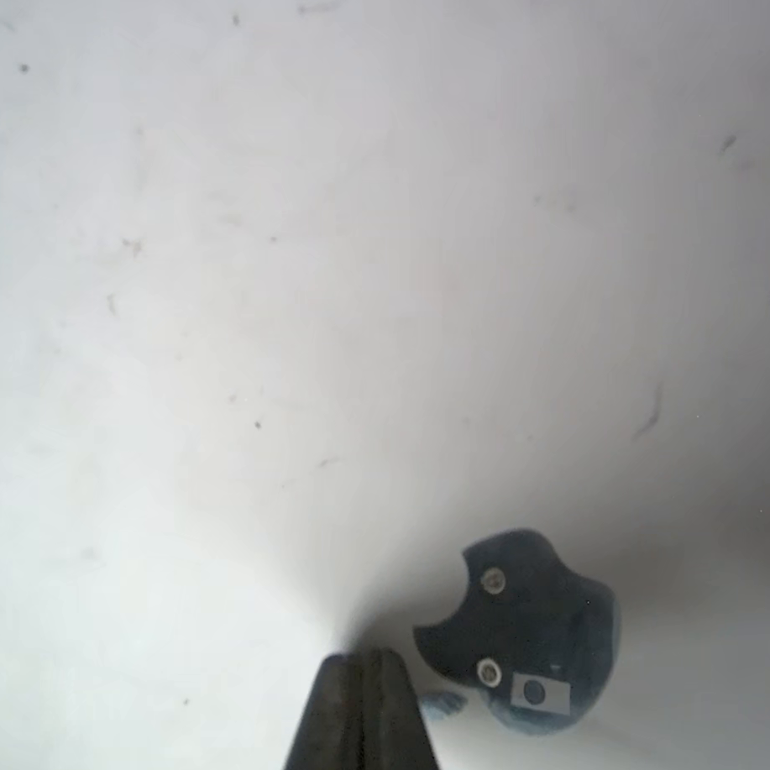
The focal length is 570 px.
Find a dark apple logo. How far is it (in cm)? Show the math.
Pixel: (523, 629)
Endpoints: (467, 588), (604, 690)
Apparent span = sqrt((604 - 467)^2 + (690 - 588)^2) = 171 px
True span ≈ 3.1 cm
Depth = focal length * true span / apparent span = 570 * 3.1 / 171 = 10.3 cm
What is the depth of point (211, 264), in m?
0.10
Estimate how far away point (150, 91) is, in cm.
9.2
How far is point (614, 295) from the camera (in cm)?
8.8
